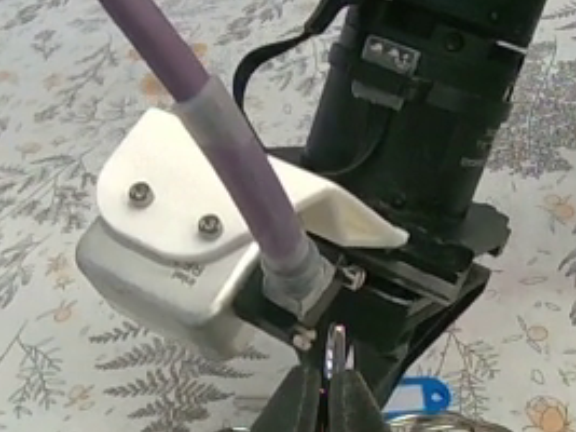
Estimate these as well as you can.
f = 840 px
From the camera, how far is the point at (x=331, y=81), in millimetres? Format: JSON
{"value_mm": 256}
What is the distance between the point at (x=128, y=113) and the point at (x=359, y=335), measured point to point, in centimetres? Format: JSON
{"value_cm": 38.9}
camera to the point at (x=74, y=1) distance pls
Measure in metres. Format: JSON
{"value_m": 0.747}
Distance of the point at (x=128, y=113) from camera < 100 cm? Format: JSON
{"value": true}
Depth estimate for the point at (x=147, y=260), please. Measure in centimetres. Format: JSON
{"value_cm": 18.6}
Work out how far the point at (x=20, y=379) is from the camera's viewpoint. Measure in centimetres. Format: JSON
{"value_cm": 40.3}
